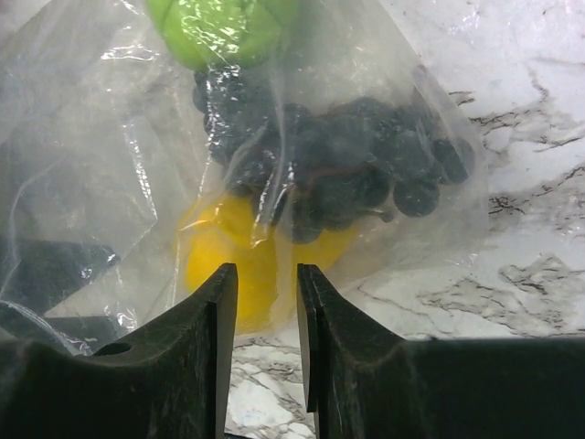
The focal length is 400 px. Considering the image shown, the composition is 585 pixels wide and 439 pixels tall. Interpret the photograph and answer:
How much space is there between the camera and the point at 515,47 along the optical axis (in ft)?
0.515

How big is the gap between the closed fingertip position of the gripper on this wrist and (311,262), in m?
0.044

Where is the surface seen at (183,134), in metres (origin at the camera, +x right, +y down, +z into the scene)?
(-0.069, -0.053, 0.248)

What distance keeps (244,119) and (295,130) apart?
2.4 cm

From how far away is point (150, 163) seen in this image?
0.265 m

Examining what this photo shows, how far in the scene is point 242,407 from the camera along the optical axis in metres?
0.293

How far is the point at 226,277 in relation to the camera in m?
0.125

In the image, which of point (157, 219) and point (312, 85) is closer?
point (312, 85)

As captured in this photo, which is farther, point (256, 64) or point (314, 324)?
point (256, 64)

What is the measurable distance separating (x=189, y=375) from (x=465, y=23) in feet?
0.548

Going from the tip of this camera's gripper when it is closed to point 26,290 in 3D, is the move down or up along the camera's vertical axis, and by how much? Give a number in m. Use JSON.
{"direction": "down", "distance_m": 0.024}

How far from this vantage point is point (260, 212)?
6.91 inches

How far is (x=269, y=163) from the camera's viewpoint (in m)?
0.174

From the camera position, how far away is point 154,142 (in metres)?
0.260

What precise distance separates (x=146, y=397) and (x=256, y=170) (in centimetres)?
13.2

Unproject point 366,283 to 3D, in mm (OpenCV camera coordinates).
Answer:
(40, 35, 217)

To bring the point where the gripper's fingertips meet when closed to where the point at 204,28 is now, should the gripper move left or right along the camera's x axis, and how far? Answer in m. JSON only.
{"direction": "left", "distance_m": 0.025}

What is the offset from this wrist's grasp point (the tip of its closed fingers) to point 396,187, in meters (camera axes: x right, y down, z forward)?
(0.054, -0.034, 0.025)

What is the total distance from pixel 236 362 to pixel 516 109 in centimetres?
23.2

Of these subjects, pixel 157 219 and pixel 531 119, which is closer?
pixel 531 119

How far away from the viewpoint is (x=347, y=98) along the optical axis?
179 millimetres

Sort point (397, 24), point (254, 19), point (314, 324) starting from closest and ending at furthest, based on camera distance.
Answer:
point (314, 324) < point (254, 19) < point (397, 24)

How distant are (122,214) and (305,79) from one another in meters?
0.174

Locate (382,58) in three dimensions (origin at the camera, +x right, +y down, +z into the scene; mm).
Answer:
(40, -72, 179)

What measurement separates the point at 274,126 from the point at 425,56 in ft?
0.236

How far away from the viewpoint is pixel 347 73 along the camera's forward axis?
180 millimetres

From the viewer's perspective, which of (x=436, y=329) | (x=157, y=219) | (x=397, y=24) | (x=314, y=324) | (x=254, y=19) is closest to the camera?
(x=314, y=324)
